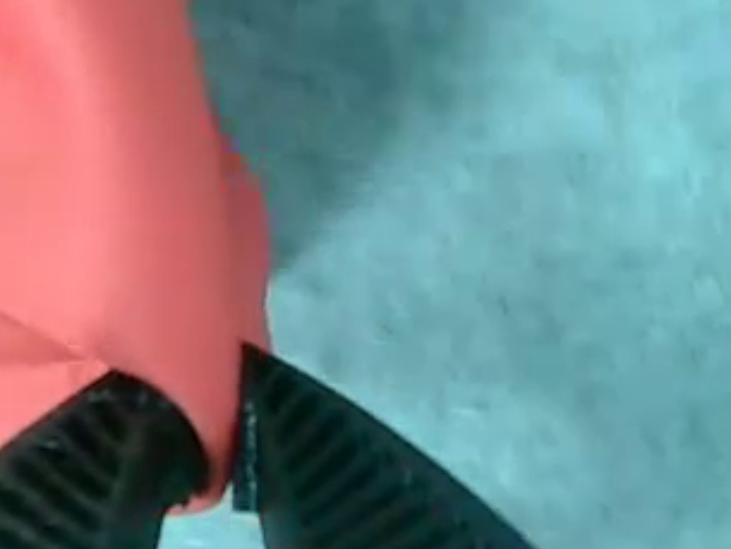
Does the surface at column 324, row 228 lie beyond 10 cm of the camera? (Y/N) Y
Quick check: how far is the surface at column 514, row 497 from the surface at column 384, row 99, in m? 0.105 m
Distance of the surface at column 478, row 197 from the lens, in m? 0.232 m
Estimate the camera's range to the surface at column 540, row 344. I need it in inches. 9.8 in
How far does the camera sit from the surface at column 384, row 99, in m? 0.222 m
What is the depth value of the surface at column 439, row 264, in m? 0.239 m
